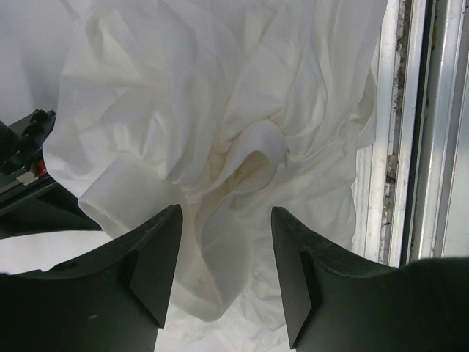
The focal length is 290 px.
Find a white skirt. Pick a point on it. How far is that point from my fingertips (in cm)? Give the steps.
Where the fingertips would meet: pixel (225, 211), depth: about 14.9 cm
White skirt: pixel (220, 109), depth: about 14.5 cm
Forward = object depth - fingertip depth = 14.5 - 14.9 = -0.4 cm
Right of the fingertips: about -0.2 cm
Down from the fingertips: about -5.2 cm
Straight-line distance = sqrt(forward^2 + right^2 + down^2) = sqrt((-0.4)^2 + (-0.2)^2 + (-5.2)^2) = 5.2 cm
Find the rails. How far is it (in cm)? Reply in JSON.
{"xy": [425, 133], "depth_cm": 22.6}
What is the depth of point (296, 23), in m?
0.143
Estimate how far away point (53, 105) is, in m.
0.262
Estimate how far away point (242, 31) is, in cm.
14.4
